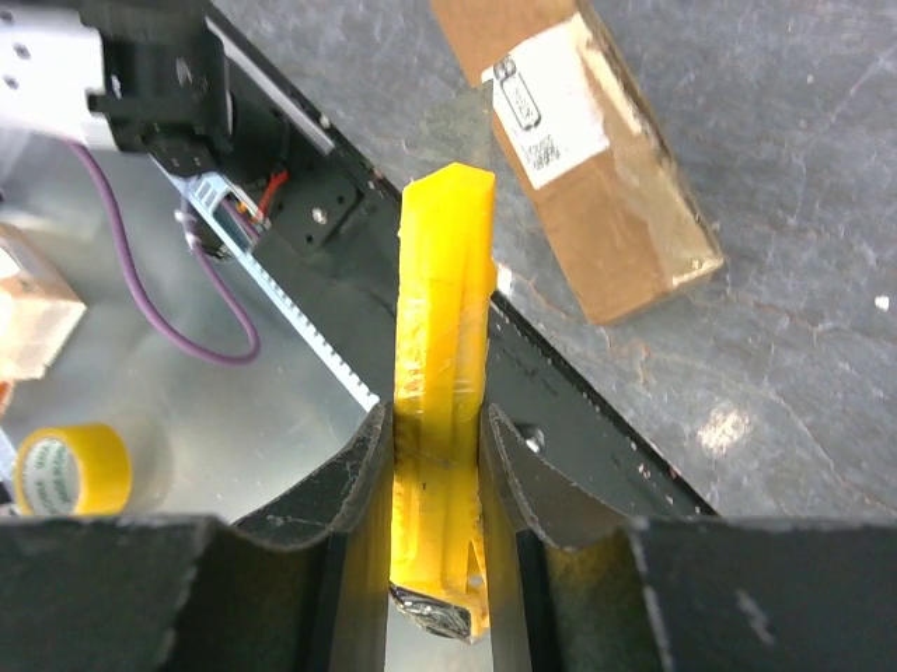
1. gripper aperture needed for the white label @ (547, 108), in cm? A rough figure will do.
5 cm
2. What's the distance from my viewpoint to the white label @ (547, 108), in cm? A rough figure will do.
30 cm
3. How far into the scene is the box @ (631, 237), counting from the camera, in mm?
283 mm
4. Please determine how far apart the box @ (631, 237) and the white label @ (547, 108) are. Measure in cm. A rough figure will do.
8 cm
